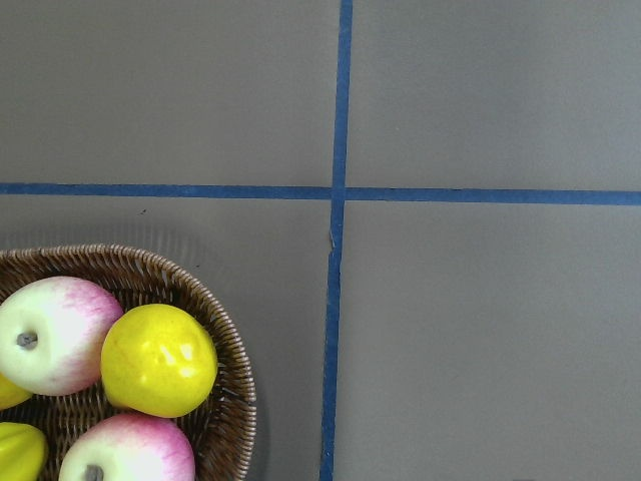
Query: Say the depth of the spot at pixel (328, 371).
Result: 34.9 centimetres, roughly.
Query: What's the distance from my viewpoint to the spot at pixel (288, 242)?
Result: 36.0 centimetres from the camera.
Query: What's the distance to the spot at pixel (288, 397) from the camera position?
Result: About 35.1 centimetres from the camera.
